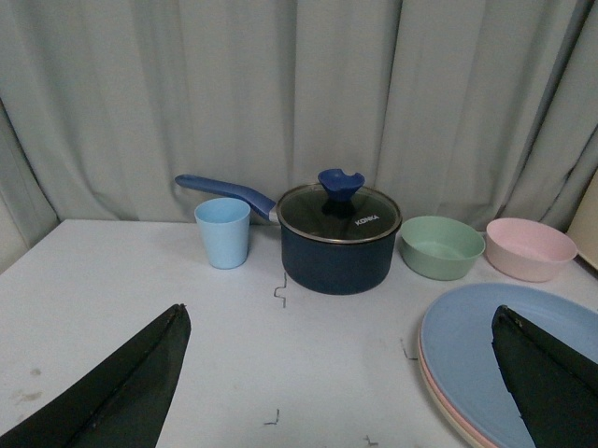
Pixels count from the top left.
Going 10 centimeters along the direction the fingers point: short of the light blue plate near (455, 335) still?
Yes.
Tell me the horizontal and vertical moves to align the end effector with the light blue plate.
17.0 centimeters to the right, 24.6 centimeters down.
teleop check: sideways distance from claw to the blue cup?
11.3 centimeters to the left.
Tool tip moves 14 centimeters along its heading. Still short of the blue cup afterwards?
Yes.
